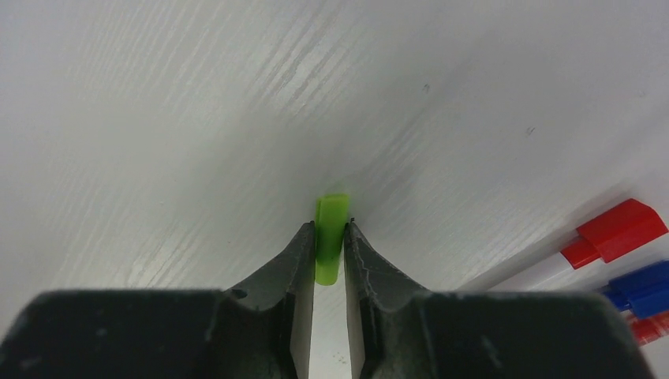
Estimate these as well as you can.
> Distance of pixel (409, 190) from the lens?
About 14.1 cm from the camera.
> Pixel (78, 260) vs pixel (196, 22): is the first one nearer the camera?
No.
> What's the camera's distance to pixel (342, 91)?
13.2 cm, roughly.
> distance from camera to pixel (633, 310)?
Looks like 13.5 cm.
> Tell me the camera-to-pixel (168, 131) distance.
14.6 cm or so.
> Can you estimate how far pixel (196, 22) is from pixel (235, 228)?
I get 8.6 cm.
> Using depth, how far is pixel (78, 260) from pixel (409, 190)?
About 16.8 cm, straight-line.
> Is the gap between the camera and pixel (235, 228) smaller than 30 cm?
Yes.
